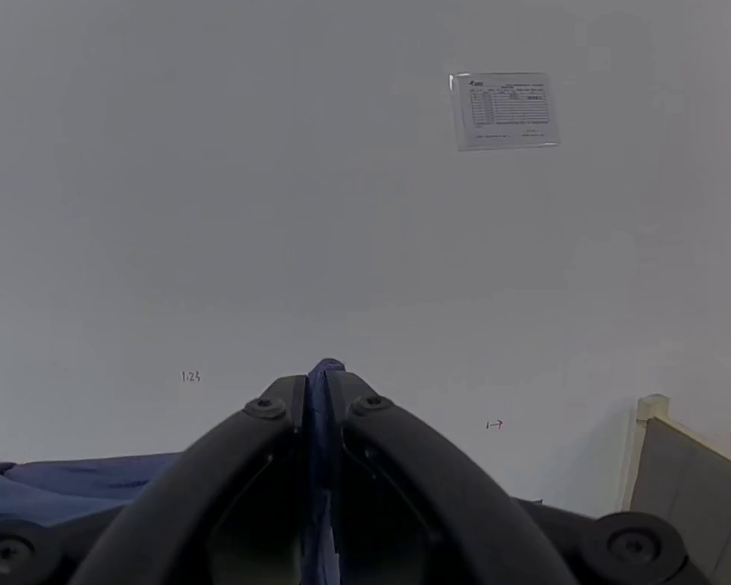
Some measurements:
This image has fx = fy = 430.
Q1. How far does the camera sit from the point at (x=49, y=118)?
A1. About 77.0 cm.

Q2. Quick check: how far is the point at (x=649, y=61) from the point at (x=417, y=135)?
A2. About 62.9 cm.

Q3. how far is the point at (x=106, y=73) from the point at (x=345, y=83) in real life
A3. About 56.4 cm.

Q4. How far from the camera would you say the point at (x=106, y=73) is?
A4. About 76.2 cm.

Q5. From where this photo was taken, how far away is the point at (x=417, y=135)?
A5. About 79.4 cm.

